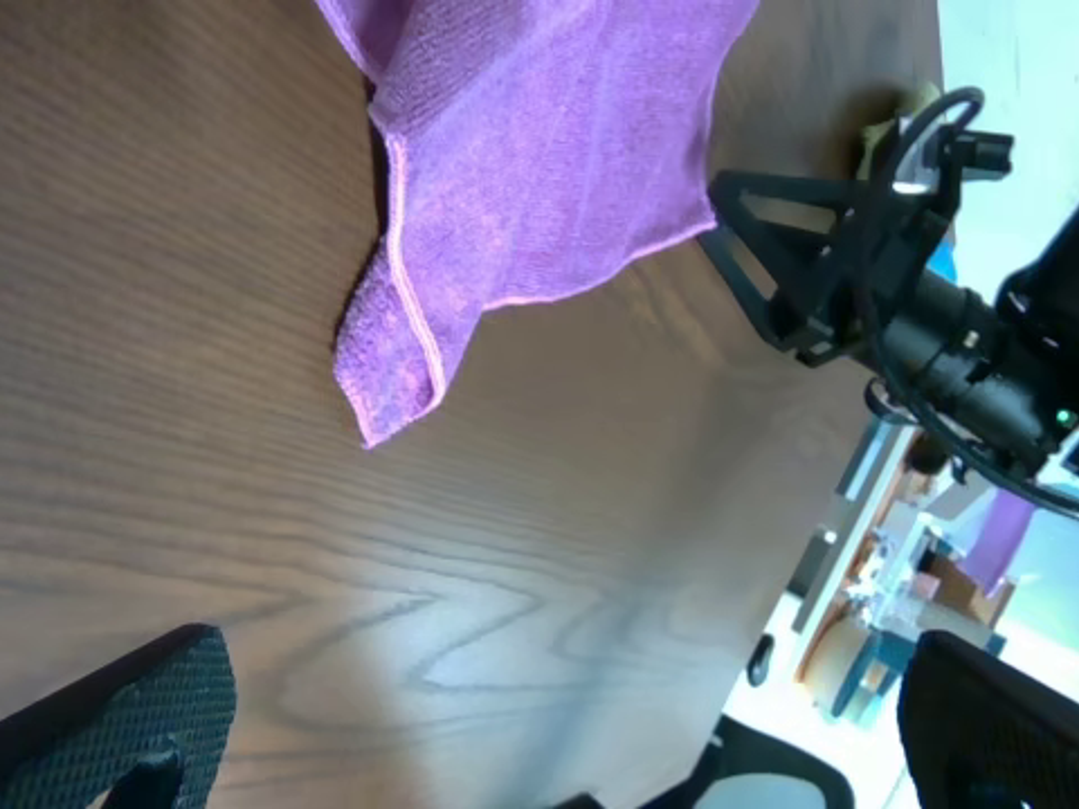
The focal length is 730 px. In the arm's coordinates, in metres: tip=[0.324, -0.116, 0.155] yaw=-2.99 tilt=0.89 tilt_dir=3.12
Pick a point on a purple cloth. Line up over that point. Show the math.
Purple cloth: pixel (540, 111)
Where the gripper would land: (41, 301)
Gap right in the image ~ 0.177 m
Gap up in the image ~ 0.019 m
Image right, in the arm's axes = (cos(yaw), sin(yaw)) = (cos(-2.99), sin(-2.99)) = (-0.989, -0.151)
Image up, in the arm's axes = (-sin(yaw), cos(yaw)) = (0.151, -0.989)
Move = gap right * image right + gap up * image up = 0.177 * (-0.989, -0.151) + 0.019 * (0.151, -0.989) = (-0.172, -0.046) m
New position = tip + move = (0.324, -0.116) + (-0.172, -0.046) = (0.152, -0.162) m
Distance to move = sqrt((-0.172)**2 + (-0.046)**2) = 0.178 m
Already lined up (within 0.02 m)? 0.178 >= 0.02, so no
